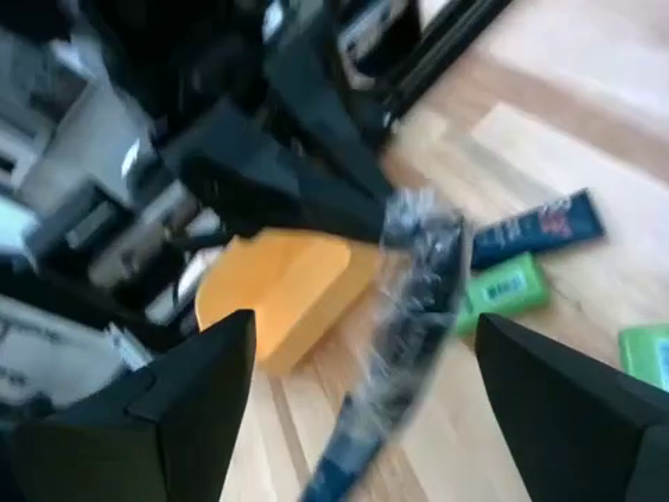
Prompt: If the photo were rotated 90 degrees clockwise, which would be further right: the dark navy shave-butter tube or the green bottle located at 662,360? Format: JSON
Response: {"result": "the dark navy shave-butter tube"}

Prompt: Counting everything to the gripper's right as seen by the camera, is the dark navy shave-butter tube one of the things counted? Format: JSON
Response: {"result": "yes"}

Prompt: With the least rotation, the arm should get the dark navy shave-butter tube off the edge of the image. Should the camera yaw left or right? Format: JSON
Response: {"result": "left"}

